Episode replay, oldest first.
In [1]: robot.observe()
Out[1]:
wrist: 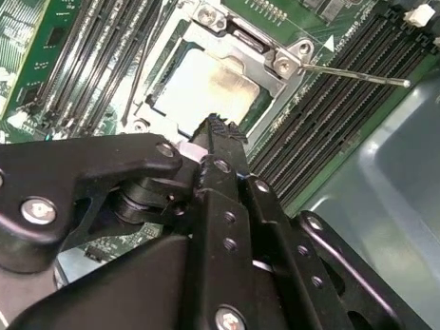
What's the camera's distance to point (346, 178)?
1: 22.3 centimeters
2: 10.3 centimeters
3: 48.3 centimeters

1

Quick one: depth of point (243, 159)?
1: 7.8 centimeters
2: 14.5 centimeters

2

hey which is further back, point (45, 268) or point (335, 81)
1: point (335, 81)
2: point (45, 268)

1

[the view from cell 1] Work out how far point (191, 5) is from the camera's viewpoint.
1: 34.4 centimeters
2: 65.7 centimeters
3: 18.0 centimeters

3

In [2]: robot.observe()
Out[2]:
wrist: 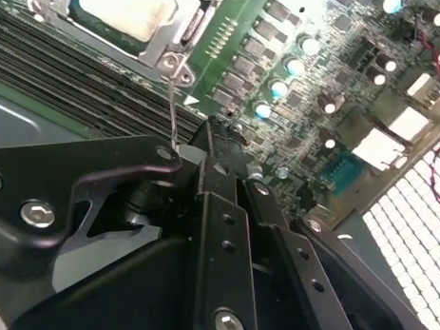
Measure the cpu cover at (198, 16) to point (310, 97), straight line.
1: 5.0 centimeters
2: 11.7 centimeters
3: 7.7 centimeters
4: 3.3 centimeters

3

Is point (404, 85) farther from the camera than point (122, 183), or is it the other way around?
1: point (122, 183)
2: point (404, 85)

2

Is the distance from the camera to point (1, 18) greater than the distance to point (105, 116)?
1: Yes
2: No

2

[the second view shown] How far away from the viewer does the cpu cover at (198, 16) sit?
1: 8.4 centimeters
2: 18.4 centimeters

2

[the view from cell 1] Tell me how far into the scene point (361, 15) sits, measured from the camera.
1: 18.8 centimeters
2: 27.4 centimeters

1

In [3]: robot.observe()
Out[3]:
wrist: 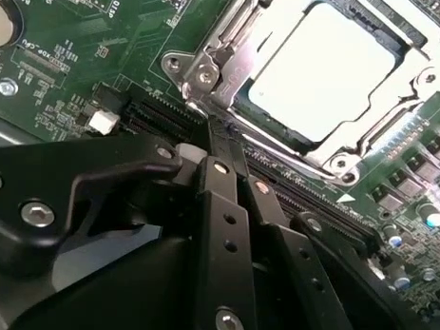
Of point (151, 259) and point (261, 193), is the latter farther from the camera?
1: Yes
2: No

1

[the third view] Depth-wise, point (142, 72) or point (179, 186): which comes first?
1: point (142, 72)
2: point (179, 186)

2

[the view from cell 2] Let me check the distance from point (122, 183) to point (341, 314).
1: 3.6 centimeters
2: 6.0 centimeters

2

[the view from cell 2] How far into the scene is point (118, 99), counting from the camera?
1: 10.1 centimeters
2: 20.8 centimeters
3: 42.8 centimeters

2

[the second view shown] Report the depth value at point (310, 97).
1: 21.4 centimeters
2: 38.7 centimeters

1

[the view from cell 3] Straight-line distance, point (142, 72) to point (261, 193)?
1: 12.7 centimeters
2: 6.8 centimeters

2

